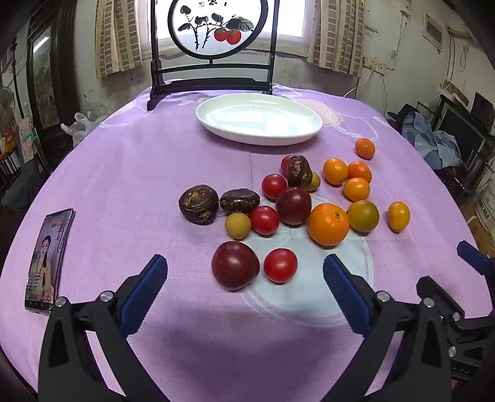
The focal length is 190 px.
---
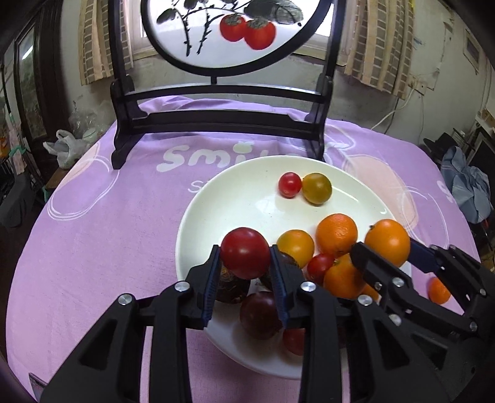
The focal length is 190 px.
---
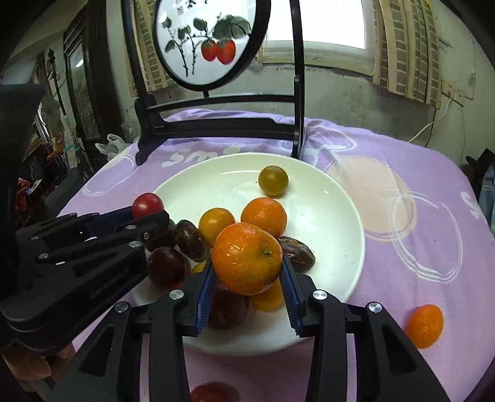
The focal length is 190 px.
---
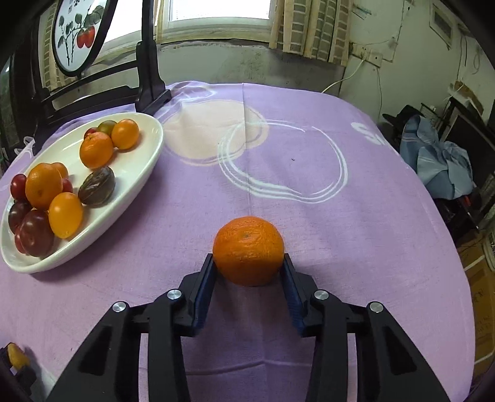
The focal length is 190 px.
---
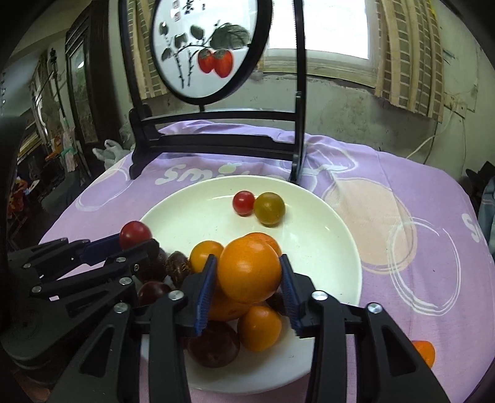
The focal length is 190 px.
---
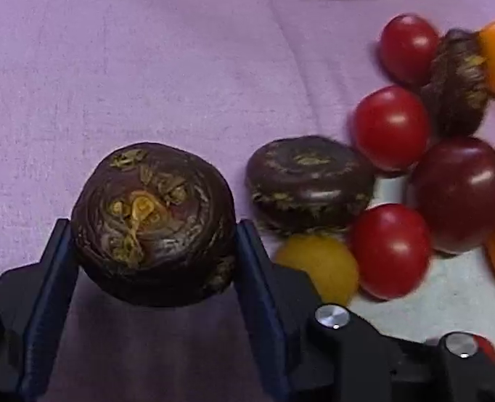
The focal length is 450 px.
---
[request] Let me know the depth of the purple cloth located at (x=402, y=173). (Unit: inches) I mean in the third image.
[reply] 9.6
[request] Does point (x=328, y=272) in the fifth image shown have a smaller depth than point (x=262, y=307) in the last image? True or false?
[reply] False
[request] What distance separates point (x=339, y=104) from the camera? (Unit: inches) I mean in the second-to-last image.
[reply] 27.4
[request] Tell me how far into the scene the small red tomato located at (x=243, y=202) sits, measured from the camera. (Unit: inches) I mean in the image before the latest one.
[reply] 9.3
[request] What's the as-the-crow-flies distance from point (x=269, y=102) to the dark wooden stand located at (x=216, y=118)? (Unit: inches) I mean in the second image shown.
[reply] 26.6
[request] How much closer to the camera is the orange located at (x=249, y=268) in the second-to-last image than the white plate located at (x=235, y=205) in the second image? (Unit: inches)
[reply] 5.0
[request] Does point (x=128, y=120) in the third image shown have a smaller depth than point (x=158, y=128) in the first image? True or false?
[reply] False
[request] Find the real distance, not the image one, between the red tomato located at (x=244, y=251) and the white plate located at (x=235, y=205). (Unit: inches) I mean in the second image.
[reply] 4.7
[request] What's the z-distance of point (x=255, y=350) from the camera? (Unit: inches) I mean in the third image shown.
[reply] 4.0
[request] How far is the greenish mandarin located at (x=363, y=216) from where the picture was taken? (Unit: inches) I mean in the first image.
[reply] 7.2
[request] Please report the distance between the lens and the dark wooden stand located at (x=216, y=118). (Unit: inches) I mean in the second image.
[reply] 11.5
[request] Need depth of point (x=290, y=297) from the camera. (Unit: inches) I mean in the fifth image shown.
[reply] 3.2
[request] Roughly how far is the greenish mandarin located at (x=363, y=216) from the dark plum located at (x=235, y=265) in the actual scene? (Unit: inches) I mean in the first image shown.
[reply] 6.0
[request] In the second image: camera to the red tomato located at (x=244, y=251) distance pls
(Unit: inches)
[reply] 4.1
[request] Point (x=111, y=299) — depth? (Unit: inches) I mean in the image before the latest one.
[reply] 2.4
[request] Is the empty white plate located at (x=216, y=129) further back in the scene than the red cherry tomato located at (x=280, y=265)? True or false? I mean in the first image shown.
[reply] True
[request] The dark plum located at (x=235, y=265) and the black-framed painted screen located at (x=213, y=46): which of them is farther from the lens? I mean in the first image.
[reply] black-framed painted screen
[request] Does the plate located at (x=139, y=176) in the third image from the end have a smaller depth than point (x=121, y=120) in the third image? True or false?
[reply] True
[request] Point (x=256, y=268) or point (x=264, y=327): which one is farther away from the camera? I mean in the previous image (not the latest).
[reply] point (x=264, y=327)
